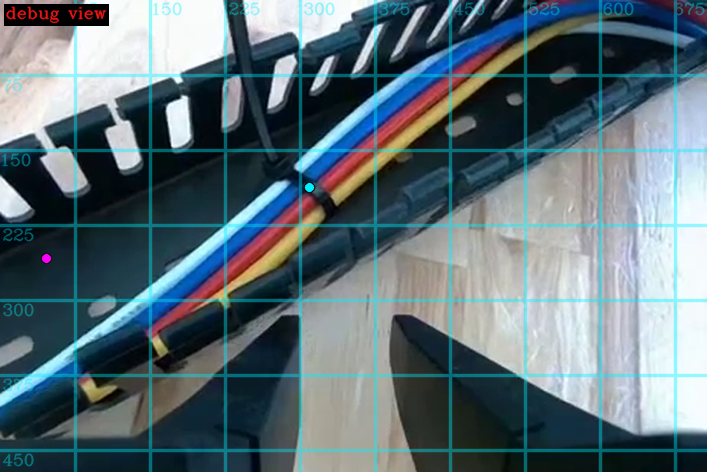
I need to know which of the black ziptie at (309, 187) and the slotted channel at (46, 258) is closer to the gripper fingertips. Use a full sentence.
For the black ziptie at (309, 187) versus the slotted channel at (46, 258), the item nearer the tool tip is the black ziptie.

